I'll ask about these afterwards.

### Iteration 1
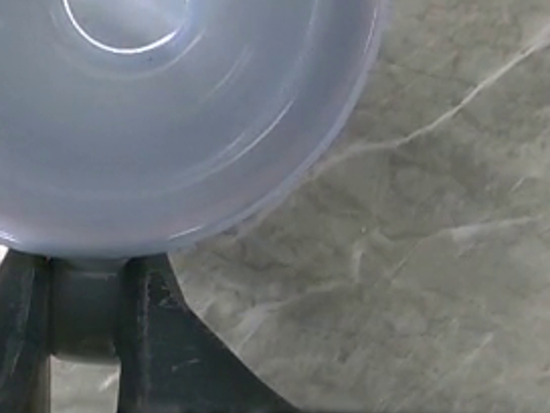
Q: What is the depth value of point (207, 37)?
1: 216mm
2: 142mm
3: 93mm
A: 2
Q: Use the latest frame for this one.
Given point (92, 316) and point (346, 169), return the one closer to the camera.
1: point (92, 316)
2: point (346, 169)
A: 1
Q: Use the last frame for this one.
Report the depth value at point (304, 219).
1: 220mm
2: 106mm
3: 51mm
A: 1

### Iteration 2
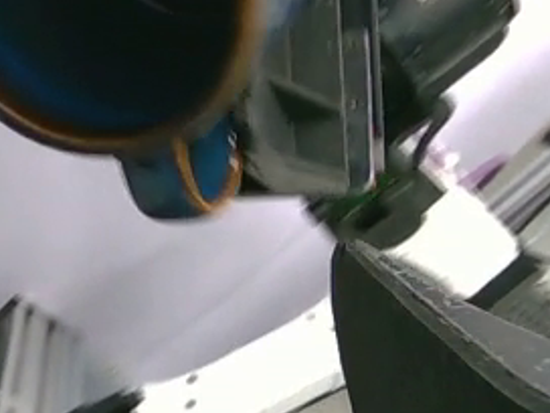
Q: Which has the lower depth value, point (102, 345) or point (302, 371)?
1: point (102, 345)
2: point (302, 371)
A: 2
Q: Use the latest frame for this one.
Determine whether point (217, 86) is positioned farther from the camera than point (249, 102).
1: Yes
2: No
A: 2
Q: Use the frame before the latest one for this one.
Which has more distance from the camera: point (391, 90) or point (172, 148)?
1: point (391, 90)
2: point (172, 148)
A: 1

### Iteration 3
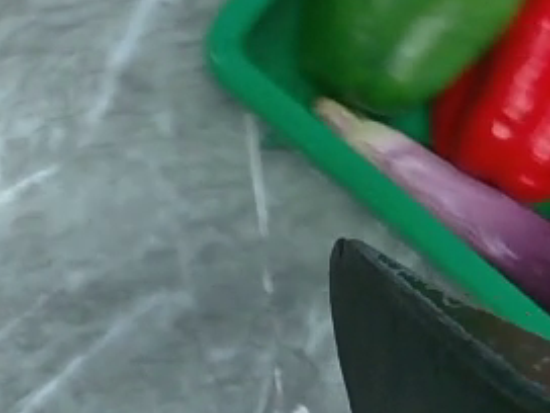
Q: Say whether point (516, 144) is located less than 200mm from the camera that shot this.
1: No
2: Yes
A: 1
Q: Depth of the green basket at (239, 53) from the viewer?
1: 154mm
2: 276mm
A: 2
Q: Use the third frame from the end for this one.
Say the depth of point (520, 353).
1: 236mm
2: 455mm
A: 1
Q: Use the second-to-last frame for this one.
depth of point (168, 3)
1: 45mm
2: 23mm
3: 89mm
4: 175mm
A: 4
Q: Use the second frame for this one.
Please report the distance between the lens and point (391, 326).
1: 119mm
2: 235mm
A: 1
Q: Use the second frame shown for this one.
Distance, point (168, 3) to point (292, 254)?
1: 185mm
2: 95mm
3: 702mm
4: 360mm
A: 3
